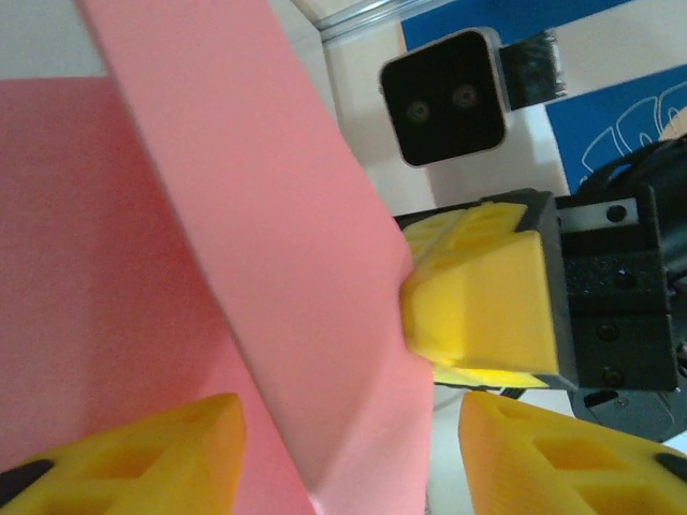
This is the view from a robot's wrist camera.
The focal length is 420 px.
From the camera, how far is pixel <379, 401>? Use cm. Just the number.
8.6
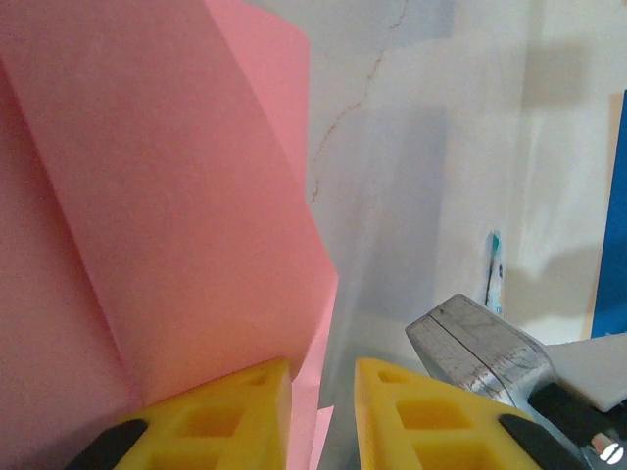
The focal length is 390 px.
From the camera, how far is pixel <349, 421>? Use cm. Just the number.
15.2
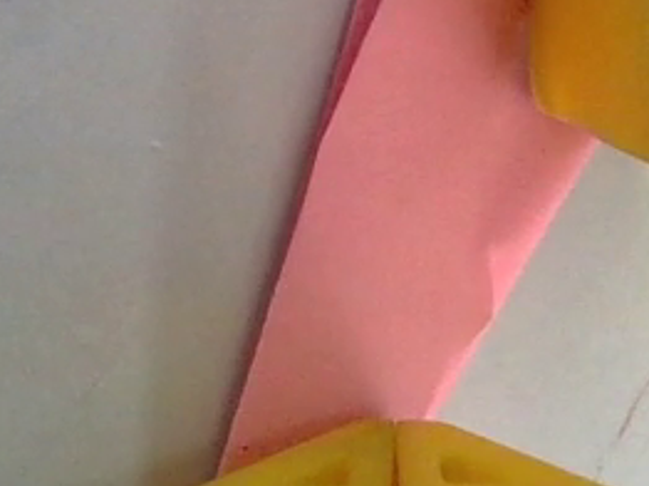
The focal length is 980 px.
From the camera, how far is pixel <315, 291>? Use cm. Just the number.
9.3
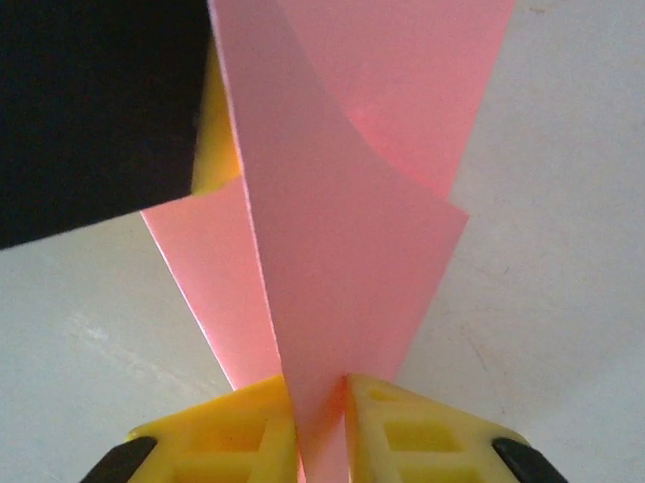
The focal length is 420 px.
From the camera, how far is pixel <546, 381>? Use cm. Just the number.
11.2
